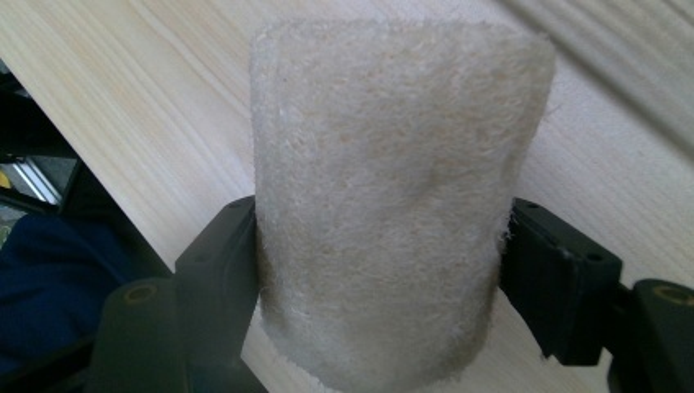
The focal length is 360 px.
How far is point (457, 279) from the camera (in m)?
0.071
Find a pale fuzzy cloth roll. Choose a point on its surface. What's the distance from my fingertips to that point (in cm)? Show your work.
Where the fingertips would meet: at (374, 216), depth ≈ 11.2 cm
Pale fuzzy cloth roll: at (398, 103), depth ≈ 5.8 cm
Forward = object depth − fingertip depth = 5.8 − 11.2 = -5.4 cm
Right of the fingertips ≈ 0.0 cm
Down from the fingertips ≈ -2.1 cm
Straight-line distance = √(forward² + right² + down²) = √((-5.4)² + 0.0² + (-2.1)²) = 5.8 cm
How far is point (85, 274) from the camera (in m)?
0.245
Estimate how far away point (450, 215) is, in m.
0.066
